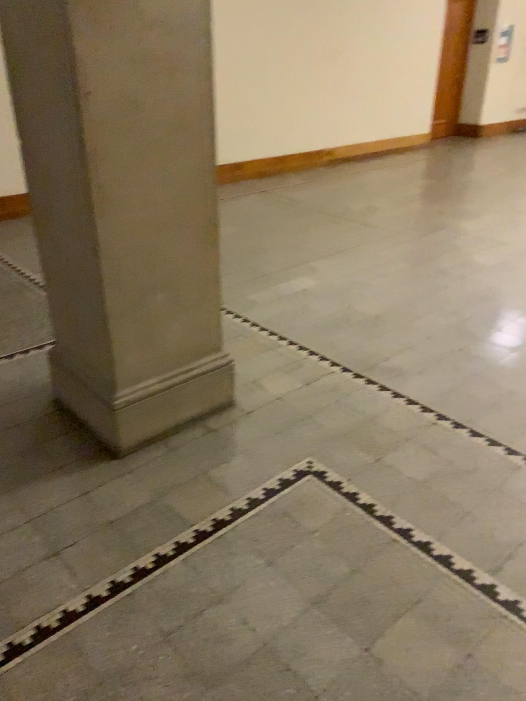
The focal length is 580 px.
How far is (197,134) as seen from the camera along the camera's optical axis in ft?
6.80

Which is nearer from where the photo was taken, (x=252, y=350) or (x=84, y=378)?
(x=84, y=378)

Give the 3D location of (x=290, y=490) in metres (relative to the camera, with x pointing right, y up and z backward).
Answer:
(0.11, -0.56, -2.19)

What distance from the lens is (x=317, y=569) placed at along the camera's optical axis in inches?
72.8

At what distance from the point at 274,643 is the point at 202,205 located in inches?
59.1

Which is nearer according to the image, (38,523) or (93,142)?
(93,142)

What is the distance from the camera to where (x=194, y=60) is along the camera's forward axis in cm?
195

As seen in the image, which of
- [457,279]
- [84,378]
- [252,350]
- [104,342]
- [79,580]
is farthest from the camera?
[457,279]

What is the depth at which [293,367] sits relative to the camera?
3000 mm

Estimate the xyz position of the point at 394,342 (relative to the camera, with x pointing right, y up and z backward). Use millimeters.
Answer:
(744, 3, -3258)

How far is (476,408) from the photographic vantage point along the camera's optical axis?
2.67 meters

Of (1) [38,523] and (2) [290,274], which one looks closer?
(1) [38,523]

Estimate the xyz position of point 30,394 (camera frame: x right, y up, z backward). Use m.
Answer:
(-1.10, -0.24, -2.75)

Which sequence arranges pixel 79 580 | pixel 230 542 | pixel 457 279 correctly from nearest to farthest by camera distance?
pixel 79 580, pixel 230 542, pixel 457 279

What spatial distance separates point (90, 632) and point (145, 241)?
1277mm

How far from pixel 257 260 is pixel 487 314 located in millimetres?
1713

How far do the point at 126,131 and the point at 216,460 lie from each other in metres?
1.27

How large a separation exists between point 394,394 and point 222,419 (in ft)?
2.74

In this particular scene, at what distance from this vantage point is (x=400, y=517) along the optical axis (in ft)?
6.71

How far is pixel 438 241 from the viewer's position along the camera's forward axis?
4844mm

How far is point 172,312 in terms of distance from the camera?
7.57ft

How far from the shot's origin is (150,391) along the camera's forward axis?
2.35 m

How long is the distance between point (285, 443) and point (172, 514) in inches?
23.2
